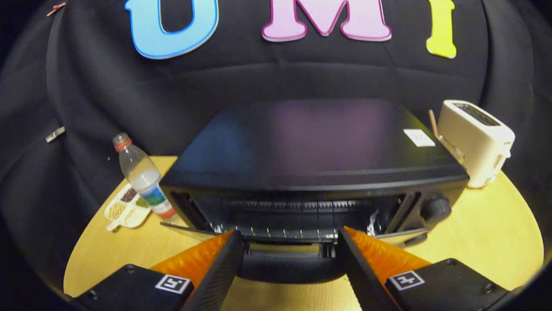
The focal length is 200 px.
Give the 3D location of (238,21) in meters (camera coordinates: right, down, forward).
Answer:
(-0.108, -0.402, 0.416)

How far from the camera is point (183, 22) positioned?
1.334ft

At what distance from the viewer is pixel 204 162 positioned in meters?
0.242

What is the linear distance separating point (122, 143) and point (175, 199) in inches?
6.83

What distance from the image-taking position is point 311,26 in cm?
42.1

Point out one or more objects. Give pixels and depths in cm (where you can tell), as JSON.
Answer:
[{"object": "toaster oven", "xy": [317, 165], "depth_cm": 21.6}, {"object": "bottle", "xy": [142, 175], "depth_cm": 30.1}, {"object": "counter", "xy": [487, 241]}]

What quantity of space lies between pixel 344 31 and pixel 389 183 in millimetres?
477

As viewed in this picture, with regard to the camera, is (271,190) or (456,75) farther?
(456,75)

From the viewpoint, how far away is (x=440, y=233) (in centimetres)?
24.9

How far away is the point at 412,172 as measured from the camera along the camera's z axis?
0.185 m

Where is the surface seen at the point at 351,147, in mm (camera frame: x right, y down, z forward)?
(92, -10, 237)

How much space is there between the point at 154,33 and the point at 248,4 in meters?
0.303

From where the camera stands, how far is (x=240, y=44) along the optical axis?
1.529 feet

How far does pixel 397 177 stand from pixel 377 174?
0.076ft

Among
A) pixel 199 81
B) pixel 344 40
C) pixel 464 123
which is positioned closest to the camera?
pixel 464 123

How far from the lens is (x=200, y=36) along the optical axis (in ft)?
1.461

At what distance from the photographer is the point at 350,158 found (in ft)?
0.723

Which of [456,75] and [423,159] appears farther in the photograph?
[456,75]
